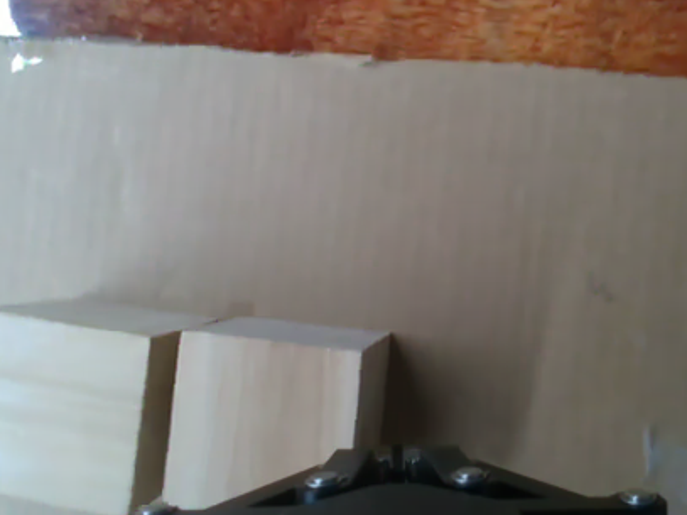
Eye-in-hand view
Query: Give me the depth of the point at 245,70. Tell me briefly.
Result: Maybe 0.304 metres.
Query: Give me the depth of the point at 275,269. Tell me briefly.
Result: Maybe 0.298 metres.
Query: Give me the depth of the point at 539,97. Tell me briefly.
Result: Maybe 0.277 metres.
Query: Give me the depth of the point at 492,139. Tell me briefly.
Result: Maybe 0.281 metres.
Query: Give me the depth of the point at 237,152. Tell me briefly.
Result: Maybe 0.303 metres.
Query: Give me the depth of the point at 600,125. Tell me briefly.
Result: Maybe 0.272 metres.
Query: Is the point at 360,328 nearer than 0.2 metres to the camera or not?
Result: no
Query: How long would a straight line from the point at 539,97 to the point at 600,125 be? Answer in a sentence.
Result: I get 0.025 metres.
